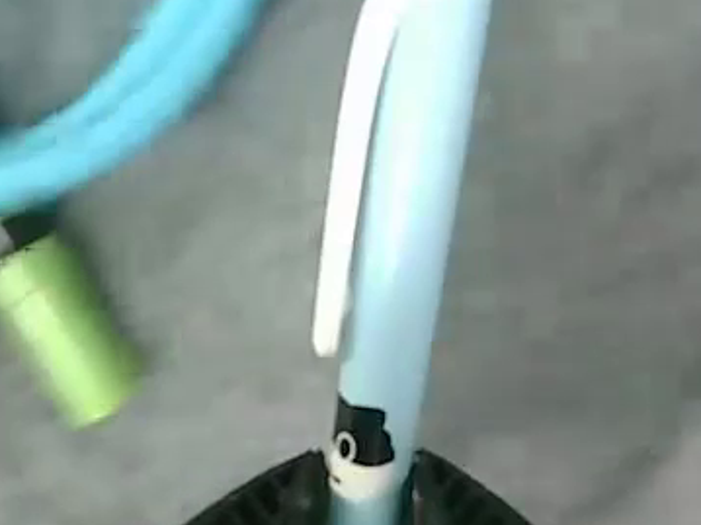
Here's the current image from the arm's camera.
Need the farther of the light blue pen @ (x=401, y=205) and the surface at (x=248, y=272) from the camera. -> surface at (x=248, y=272)
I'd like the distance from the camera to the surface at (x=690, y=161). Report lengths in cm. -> 12.4
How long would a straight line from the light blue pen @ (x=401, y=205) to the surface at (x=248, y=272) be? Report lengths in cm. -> 3.4
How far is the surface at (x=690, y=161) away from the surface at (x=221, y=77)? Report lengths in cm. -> 6.7
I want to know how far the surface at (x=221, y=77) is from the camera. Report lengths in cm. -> 12.7
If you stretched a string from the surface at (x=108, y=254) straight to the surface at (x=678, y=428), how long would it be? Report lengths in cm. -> 9.1
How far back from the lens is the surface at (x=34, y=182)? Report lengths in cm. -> 12.5
